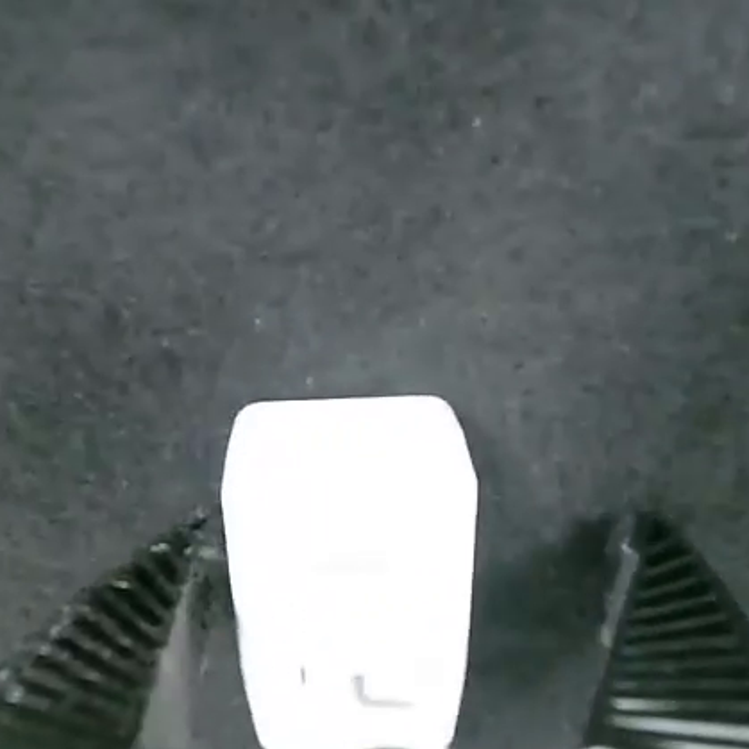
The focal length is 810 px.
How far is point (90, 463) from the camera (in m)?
0.131
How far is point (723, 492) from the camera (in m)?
0.122
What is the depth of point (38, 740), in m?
0.085
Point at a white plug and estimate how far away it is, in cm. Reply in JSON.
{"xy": [349, 496], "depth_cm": 10.9}
